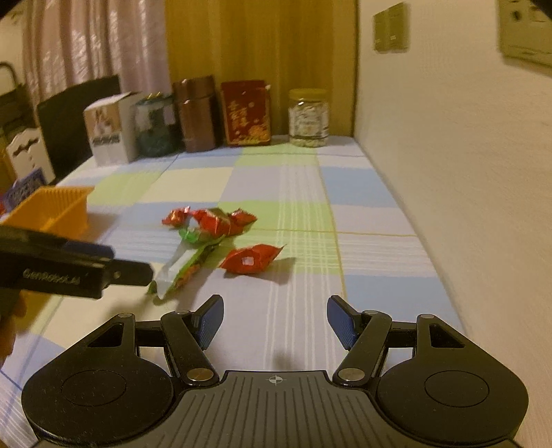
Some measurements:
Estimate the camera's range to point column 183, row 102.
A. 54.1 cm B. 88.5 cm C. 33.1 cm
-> A
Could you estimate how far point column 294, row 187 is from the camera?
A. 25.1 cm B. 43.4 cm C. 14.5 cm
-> B
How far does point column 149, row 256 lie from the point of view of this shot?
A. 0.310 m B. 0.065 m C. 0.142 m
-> A
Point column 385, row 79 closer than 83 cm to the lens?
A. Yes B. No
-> A
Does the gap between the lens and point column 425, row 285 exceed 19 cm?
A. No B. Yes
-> B
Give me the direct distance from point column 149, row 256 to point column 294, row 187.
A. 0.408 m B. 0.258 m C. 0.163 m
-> B
